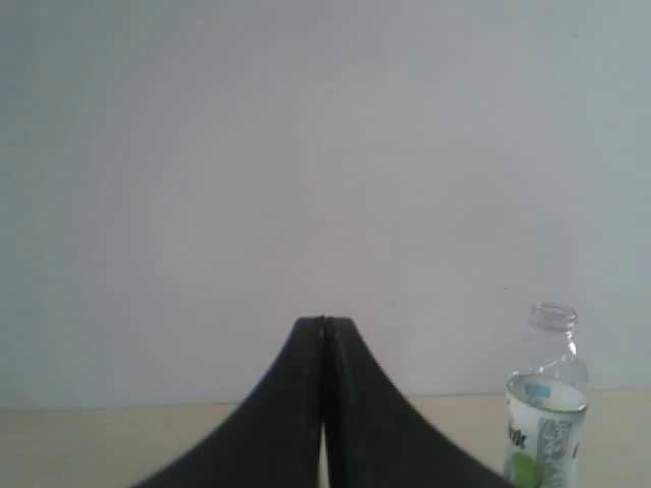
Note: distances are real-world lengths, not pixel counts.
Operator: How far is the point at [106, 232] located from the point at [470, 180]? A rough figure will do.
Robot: 19 in
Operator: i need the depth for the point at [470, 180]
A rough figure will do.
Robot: 27 in
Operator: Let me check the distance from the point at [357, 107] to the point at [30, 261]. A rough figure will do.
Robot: 18 in
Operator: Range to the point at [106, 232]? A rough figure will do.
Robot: 25 in
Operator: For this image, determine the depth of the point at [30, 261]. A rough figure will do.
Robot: 25 in
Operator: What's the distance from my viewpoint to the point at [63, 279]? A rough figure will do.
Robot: 25 in
